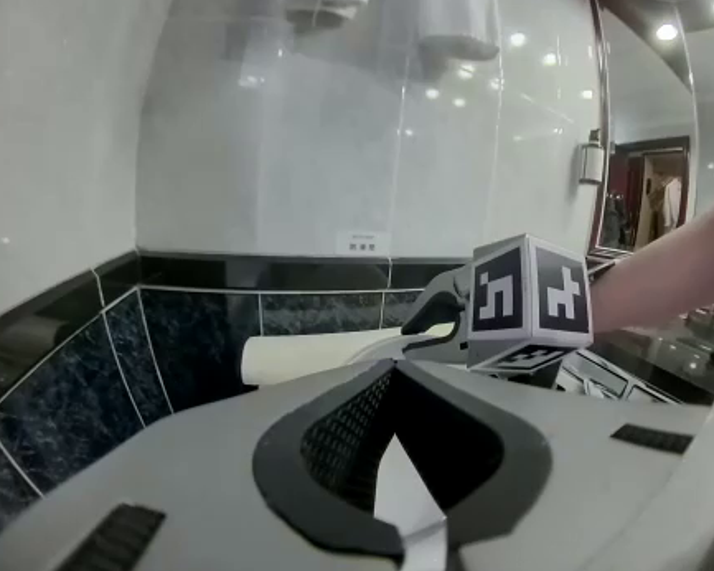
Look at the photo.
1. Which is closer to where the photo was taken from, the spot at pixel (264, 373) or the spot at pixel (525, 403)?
the spot at pixel (525, 403)
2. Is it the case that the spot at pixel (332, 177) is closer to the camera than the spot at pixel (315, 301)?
yes
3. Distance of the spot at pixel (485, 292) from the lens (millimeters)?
158 mm
